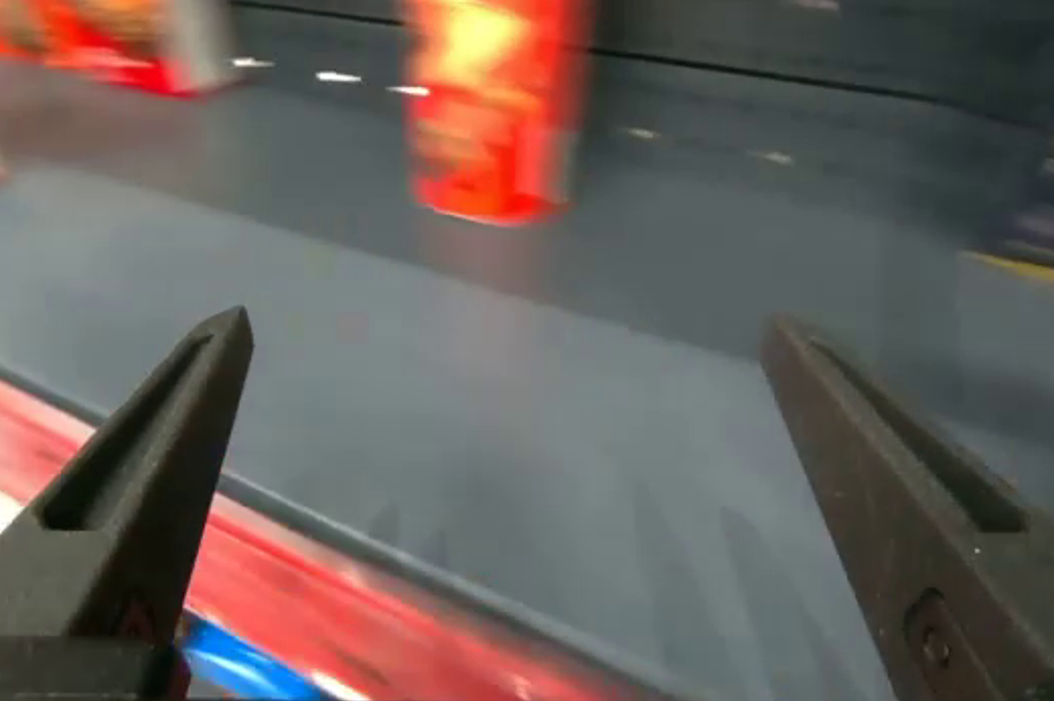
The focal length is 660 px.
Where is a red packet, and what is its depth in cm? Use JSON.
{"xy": [148, 31], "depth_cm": 42.2}
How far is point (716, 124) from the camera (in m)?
0.350
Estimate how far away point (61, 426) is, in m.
0.227
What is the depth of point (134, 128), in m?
0.396
